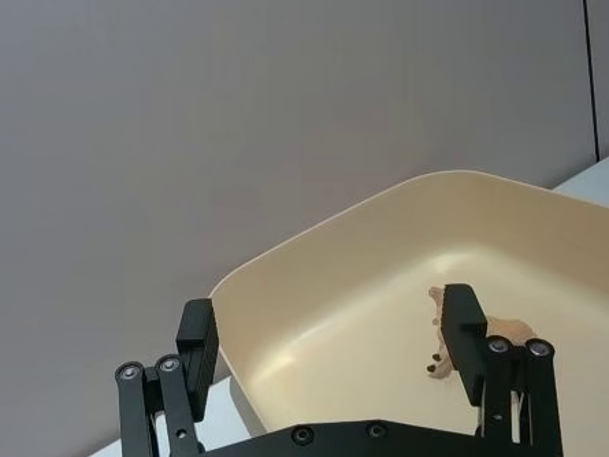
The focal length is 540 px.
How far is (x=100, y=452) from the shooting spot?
376mm

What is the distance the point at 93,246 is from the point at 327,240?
0.167 meters

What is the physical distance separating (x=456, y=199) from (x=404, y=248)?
60 mm

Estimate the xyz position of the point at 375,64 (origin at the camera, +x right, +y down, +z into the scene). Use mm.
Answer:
(54, -124, 404)

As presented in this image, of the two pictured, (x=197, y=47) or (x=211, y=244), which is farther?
(x=211, y=244)

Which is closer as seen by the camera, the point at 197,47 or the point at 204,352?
the point at 204,352

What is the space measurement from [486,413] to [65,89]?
279 millimetres

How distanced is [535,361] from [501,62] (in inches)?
15.24

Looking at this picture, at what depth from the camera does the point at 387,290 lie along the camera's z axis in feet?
1.428

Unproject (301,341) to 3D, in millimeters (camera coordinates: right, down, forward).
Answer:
(-2, 84, 404)

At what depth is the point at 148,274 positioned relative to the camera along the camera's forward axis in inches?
14.35

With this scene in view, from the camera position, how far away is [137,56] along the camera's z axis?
0.319 m

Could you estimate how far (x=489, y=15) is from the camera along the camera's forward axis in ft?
1.463

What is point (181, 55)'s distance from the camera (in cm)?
33.1

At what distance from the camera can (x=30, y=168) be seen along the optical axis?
12.13 inches

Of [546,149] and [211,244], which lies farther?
[546,149]

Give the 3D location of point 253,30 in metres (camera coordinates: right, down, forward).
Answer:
(-0.033, -0.130, 0.349)

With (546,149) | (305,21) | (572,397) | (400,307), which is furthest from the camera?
(546,149)

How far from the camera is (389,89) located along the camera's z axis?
0.417 m

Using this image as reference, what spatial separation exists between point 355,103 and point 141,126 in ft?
0.527

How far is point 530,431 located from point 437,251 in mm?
333

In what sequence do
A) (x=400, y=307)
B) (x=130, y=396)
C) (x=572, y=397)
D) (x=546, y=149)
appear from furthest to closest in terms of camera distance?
(x=546, y=149)
(x=400, y=307)
(x=572, y=397)
(x=130, y=396)

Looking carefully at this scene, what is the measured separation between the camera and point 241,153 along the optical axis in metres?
0.372
